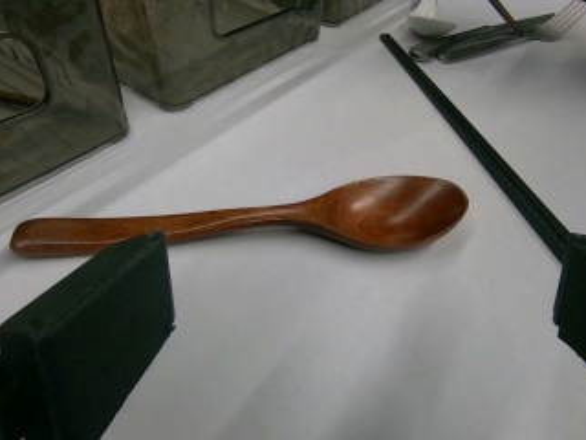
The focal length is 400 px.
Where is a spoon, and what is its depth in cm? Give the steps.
Location: (390, 213)
Endpoints: (33, 219), (463, 212)
Size in the image = sqrt((463 - 33)^2 + (219 - 212)^2) = 430 px
Physical size ≈ 17.6 cm
Distance = focal length * physical size / size in the image = 400 * 17.6 / 430 = 16.4 cm
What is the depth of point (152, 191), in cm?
18.2
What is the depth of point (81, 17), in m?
0.157
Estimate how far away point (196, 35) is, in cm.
20.7
